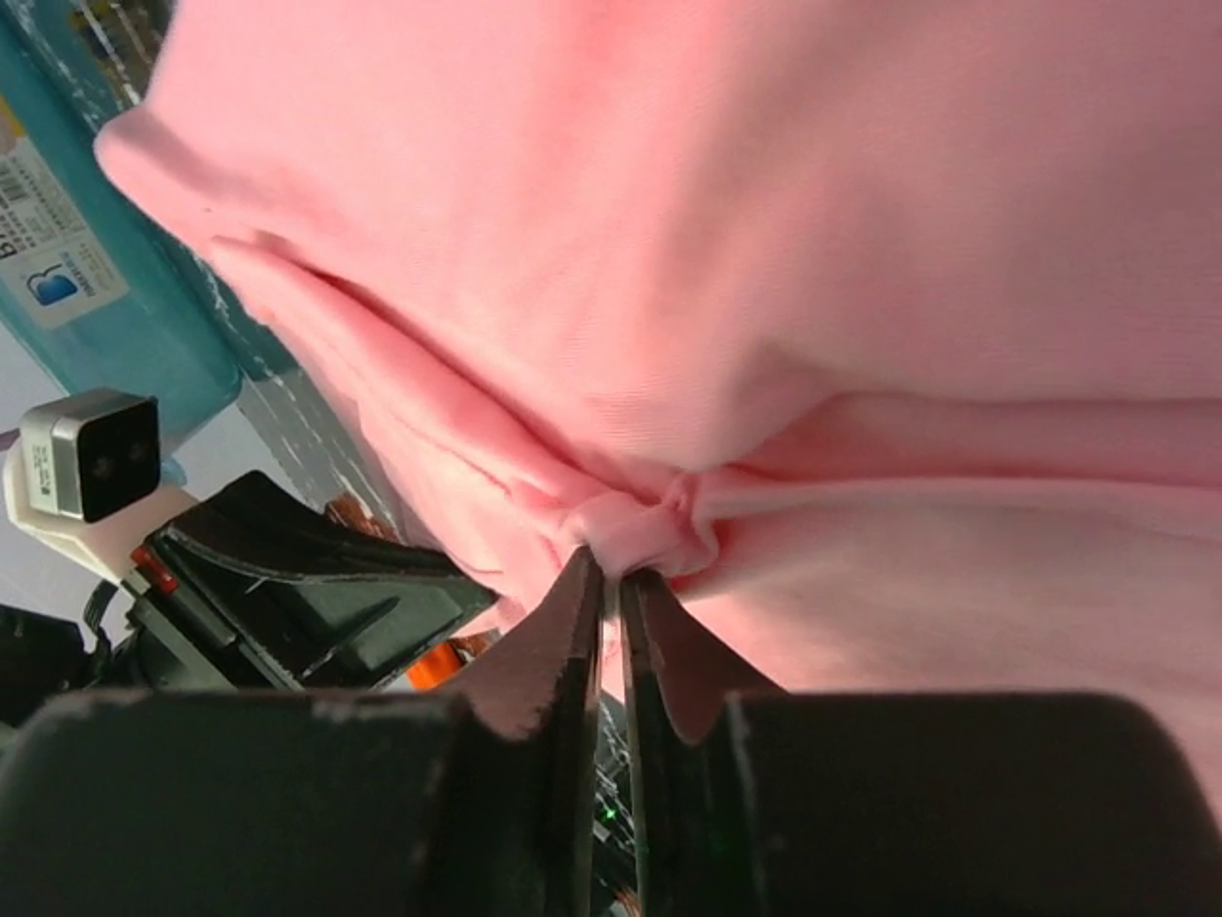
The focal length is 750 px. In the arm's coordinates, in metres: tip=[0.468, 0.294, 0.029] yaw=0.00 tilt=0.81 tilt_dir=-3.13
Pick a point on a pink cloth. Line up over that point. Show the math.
Pink cloth: at (812, 306)
Going straight down, the gripper lands at: (643, 536)
Error right in the picture ≈ 0.026 m
Error up in the picture ≈ 0.073 m
Picture right, in the arm's axes = (cos(yaw), sin(yaw)) = (cos(0.00), sin(0.00)) = (1.000, 0.000)
Picture up, in the arm's axes = (-sin(yaw), cos(yaw)) = (0.000, 1.000)
Move = error right · picture right + error up · picture up = 0.026 · (1.000, 0.000) + 0.073 · (0.000, 1.000) = (0.026, 0.073) m
Goal = tip + move = (0.468, 0.294) + (0.026, 0.073) = (0.494, 0.367) m
Distance to move = √(0.026² + 0.073²) = 0.077 m
Lined up already (within 0.02 m)? 0.077 ≥ 0.02, so no
